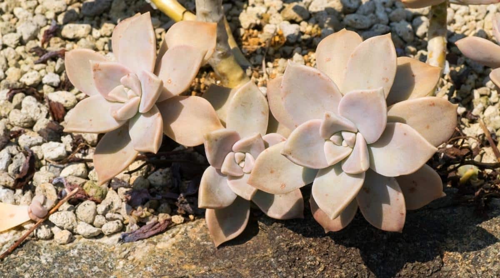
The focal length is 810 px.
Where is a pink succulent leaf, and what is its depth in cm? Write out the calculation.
Position in the image: (427, 117)
Edges: (388, 107), (456, 125)
Size in the image = sqrt((456 - 388)**2 + (125 - 107)**2) = 70 px
Real size ~ 3.4 cm
Depth = focal length * real size / size in the image = 810 * 3.4 / 70 = 39.3 cm
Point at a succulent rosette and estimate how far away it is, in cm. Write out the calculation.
Position in the image: (357, 133)
Edges: (327, 230), (387, 34)
Size in the image = sqrt((387 - 327)**2 + (230 - 34)**2) = 205 px
Real size ~ 10.1 cm
Depth = focal length * real size / size in the image = 810 * 10.1 / 205 = 39.9 cm
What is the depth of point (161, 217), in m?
0.48
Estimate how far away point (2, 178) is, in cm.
49.6
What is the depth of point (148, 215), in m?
0.48
